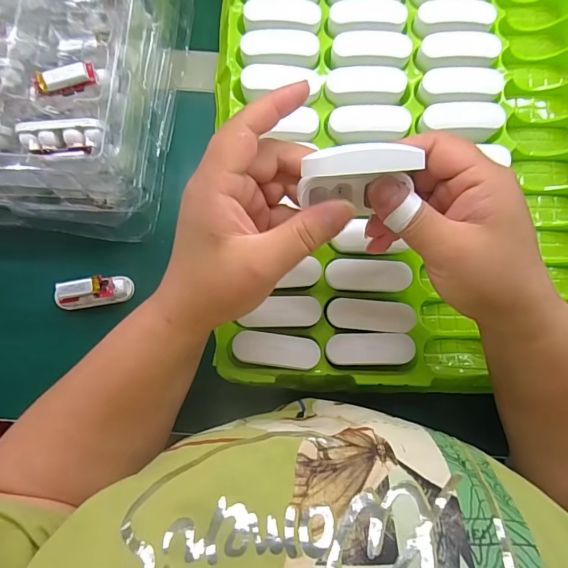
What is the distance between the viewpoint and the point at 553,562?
0.177 metres

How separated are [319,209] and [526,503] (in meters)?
0.190

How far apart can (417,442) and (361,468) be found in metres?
0.041

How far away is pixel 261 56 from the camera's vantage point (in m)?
0.339

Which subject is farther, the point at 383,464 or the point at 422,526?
the point at 383,464

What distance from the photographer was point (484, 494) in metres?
0.202

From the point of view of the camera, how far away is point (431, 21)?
13.56 inches

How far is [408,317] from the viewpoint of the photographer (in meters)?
0.312

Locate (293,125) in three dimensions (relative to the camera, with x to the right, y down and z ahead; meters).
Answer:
(0.007, -0.128, 0.328)

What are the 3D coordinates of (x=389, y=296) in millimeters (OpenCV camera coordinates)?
(84, 10, 327)

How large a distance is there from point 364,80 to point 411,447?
0.280 meters

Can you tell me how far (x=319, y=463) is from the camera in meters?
0.226

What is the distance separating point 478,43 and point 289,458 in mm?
350

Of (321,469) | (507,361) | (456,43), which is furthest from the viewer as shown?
(456,43)

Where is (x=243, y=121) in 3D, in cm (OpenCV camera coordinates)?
(-2.1, -8.6, 21.6)

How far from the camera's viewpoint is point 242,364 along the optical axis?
12.34 inches

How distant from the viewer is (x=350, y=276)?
315mm

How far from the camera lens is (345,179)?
22.9 cm

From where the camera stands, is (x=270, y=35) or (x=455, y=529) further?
(x=270, y=35)

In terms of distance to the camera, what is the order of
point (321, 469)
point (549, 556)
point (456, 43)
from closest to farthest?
point (549, 556) < point (321, 469) < point (456, 43)

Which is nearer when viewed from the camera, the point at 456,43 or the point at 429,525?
the point at 429,525

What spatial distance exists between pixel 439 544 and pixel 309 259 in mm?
197

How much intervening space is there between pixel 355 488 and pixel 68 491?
171 mm
